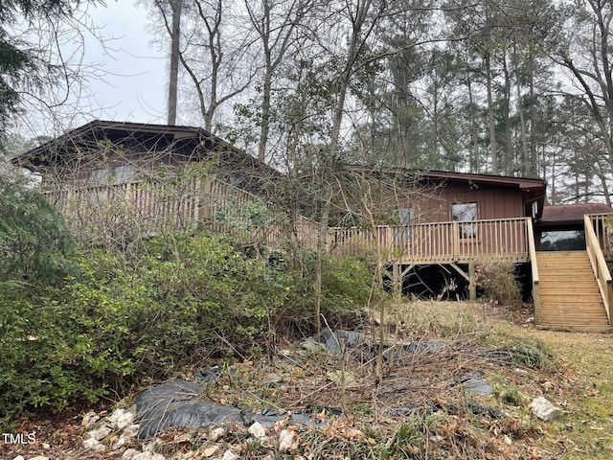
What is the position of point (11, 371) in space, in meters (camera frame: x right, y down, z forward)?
(-2.37, 1.13, 3.16)

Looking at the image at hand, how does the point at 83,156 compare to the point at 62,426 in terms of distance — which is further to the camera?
the point at 83,156

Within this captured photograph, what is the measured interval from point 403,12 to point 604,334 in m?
6.56

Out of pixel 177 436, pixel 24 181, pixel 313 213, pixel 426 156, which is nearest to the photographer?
pixel 177 436

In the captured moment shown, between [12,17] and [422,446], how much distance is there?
499 cm

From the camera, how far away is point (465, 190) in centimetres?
1312

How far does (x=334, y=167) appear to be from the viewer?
5691 millimetres

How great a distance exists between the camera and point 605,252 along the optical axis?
33.2ft

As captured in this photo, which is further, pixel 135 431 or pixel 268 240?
pixel 268 240

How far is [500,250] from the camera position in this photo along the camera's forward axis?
1066cm

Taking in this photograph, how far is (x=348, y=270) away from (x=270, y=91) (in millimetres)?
4045

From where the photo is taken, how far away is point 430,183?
13.0 metres

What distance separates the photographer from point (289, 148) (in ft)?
20.4

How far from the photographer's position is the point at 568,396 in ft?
12.6

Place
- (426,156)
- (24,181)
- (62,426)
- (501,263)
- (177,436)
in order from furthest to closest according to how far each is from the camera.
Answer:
(426,156) → (501,263) → (24,181) → (62,426) → (177,436)

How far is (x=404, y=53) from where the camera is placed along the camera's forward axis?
22.9 ft

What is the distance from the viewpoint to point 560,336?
6.68 metres

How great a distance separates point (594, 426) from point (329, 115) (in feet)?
17.6

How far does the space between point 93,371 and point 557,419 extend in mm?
4015

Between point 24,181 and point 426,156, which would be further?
point 426,156

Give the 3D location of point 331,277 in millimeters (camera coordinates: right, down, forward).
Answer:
(387, 723, 5992)

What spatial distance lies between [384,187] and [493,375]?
2.49m

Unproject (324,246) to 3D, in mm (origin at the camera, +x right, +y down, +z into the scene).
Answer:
(268, 253, 5941)
